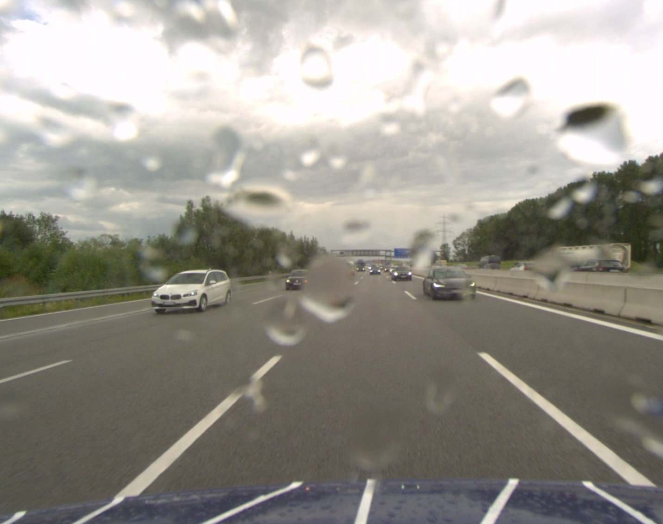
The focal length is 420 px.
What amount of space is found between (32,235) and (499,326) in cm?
6718

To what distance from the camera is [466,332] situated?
32.2ft

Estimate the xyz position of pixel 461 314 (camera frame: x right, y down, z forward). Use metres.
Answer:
(4.27, 1.70, 13.17)

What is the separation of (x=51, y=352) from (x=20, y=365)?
1360 mm

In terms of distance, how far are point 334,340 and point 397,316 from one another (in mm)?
4188

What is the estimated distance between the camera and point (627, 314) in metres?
10.2

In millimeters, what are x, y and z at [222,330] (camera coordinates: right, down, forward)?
(-2910, 1882, 11883)

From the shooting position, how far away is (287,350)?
28.5 ft

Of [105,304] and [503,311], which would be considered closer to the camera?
[503,311]

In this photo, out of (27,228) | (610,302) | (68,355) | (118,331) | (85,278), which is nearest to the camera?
(68,355)

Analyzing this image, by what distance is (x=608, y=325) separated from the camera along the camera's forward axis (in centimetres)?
1001

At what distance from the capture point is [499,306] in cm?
1511

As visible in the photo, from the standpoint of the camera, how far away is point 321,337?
10065 mm

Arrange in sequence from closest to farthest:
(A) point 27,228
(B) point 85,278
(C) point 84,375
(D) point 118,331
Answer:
1. (C) point 84,375
2. (D) point 118,331
3. (B) point 85,278
4. (A) point 27,228

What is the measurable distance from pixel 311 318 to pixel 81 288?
62.2 feet

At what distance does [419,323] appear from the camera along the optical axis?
11.6 m

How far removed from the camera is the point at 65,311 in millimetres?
20260

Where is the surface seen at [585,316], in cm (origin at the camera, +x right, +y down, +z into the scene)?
(761, 161, 1178)

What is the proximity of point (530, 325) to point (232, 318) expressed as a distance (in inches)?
379

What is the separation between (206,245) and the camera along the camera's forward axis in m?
52.0

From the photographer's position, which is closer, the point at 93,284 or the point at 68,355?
the point at 68,355

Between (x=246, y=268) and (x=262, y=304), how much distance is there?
109 feet

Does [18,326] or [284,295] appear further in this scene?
[284,295]
